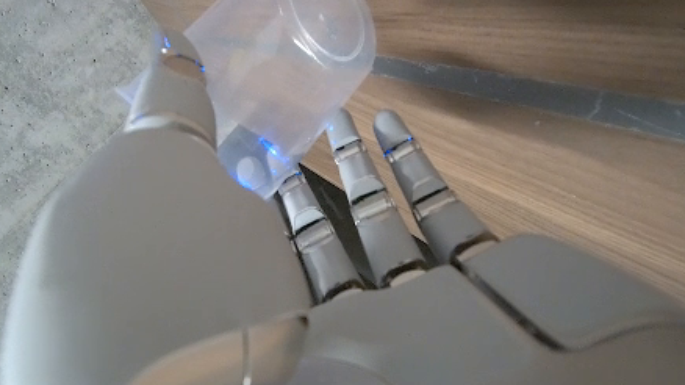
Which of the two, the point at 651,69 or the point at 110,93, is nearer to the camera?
the point at 651,69

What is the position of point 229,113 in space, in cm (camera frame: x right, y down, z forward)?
(-4.2, -2.7, 12.4)

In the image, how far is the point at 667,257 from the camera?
0.224m

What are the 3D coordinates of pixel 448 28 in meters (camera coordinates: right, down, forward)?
(0.058, -0.086, 0.215)

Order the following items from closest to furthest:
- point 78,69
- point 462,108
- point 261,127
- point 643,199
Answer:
point 261,127 < point 643,199 < point 462,108 < point 78,69

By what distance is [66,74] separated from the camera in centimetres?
65.5

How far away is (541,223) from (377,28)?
178mm

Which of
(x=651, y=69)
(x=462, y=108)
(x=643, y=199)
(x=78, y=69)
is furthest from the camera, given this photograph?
(x=78, y=69)

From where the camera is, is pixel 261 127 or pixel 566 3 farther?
pixel 566 3

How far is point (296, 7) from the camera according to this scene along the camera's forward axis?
13.6 cm

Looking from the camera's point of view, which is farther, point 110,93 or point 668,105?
point 110,93

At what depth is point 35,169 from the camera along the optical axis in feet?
2.181

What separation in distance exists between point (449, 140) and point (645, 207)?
0.119 m

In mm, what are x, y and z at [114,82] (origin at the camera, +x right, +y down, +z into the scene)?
(-504, -225, 716)

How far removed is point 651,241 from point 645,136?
74mm

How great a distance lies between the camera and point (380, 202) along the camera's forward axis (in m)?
0.132

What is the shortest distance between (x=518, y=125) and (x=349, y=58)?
0.133 m

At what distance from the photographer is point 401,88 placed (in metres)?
0.284

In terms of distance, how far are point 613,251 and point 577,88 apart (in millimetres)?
119

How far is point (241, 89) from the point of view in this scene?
0.417 feet

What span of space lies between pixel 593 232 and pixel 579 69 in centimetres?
11.7

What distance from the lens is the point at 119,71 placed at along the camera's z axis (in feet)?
2.352

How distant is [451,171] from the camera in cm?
32.0
